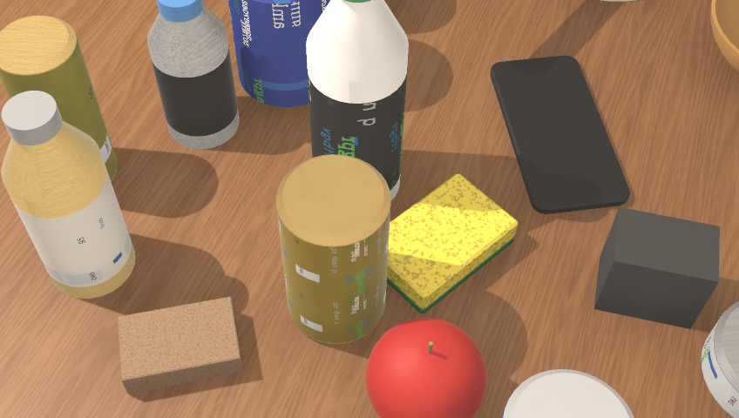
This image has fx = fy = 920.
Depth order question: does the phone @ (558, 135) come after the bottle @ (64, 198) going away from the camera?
yes

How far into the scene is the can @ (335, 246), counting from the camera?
20.1 in

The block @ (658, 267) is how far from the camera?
22.6 in

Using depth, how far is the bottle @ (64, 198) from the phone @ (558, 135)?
14.4 in

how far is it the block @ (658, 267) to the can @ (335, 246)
8.2 in

